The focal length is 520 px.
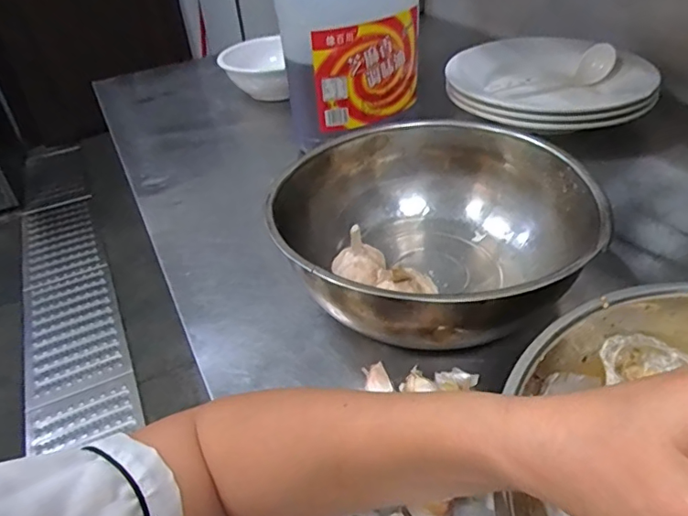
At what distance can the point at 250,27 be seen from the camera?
193.6 centimetres

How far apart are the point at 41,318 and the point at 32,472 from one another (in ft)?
6.430

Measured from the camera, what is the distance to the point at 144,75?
1.147 metres

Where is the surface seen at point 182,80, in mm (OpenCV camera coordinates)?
(-336, -371, 1087)

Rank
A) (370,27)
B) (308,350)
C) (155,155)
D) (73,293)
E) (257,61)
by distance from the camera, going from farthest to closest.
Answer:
(73,293) > (257,61) > (155,155) > (370,27) > (308,350)

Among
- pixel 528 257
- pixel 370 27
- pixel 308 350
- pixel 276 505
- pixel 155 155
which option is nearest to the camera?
pixel 276 505

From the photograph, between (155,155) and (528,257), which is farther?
(155,155)

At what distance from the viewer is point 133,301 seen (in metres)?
1.904

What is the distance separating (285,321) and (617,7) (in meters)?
0.874

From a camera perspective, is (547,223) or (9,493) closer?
(9,493)

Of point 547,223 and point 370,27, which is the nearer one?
point 547,223

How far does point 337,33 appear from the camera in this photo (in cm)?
63.6

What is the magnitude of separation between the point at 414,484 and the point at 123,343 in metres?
1.702

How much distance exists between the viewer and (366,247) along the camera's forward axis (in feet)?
1.690

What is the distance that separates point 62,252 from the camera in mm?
2310

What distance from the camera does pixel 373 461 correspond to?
0.263 meters

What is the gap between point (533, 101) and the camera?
2.592 ft

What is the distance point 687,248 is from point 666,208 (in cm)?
6.5

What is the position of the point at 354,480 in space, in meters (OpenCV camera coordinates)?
(0.005, 0.116, 0.272)

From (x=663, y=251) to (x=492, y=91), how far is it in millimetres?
359

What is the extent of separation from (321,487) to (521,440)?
120 millimetres

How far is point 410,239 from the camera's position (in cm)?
58.9

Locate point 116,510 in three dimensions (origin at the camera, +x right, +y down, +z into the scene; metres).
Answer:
(-0.113, 0.126, 0.259)
